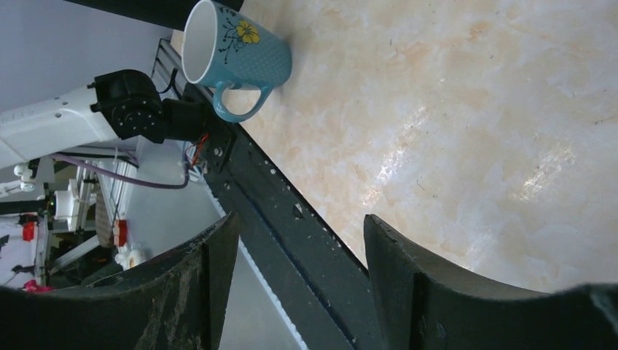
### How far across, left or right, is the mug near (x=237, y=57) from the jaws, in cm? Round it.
left: 7cm

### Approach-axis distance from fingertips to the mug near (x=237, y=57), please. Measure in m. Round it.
0.21m

